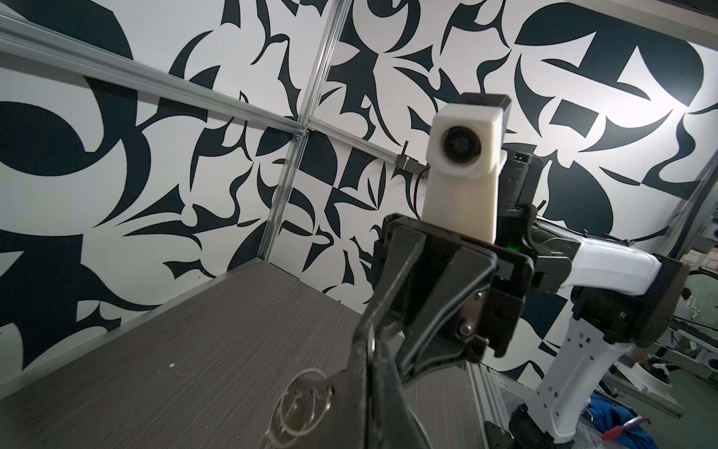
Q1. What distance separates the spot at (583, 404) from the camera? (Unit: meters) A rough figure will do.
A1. 0.41 m

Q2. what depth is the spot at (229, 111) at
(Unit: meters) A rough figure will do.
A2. 0.48 m

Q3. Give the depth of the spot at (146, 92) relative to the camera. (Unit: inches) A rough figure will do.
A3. 15 in

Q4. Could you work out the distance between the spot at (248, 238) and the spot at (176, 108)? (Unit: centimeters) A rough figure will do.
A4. 43 cm

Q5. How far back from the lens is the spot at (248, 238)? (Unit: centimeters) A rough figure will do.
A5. 77 cm

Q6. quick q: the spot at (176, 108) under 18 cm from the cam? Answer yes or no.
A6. No

